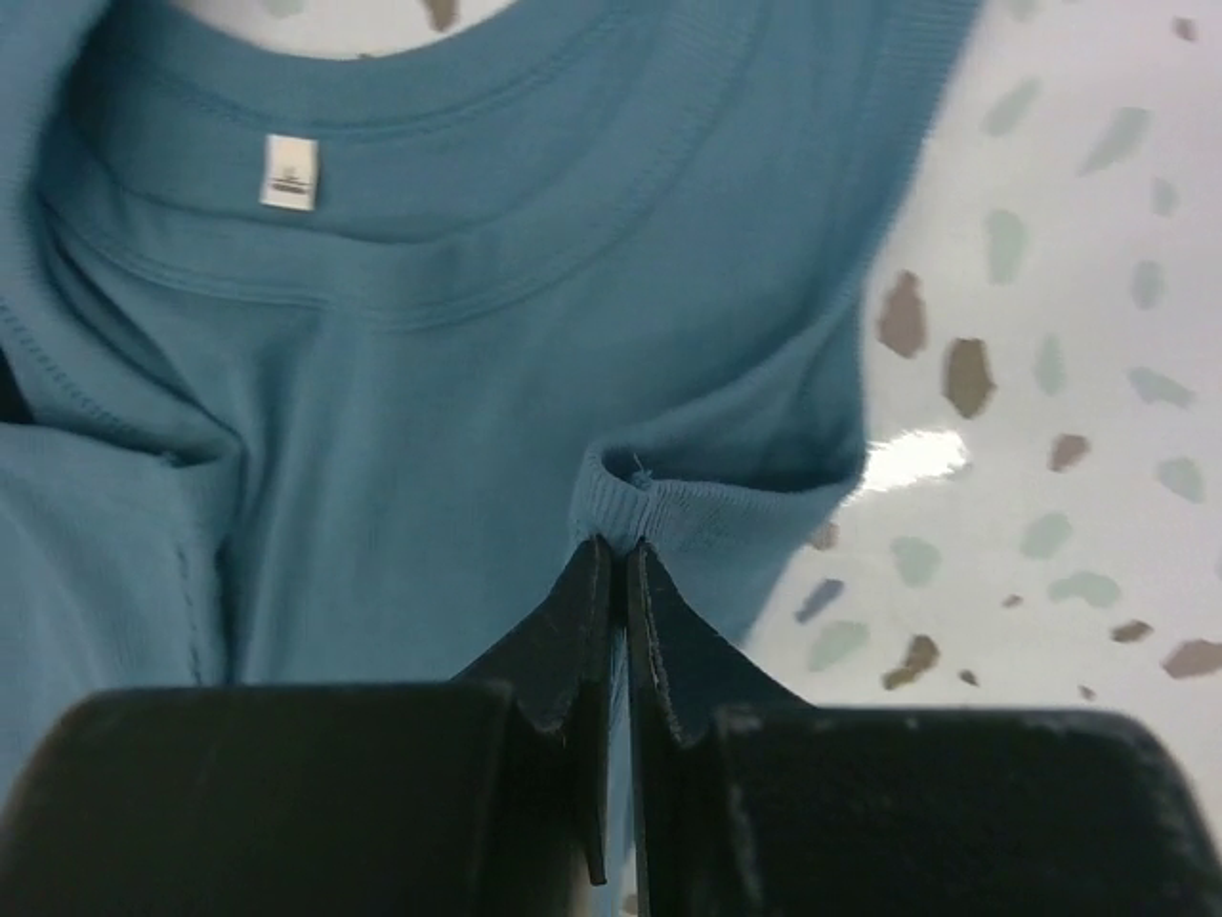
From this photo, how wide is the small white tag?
0.012 m.
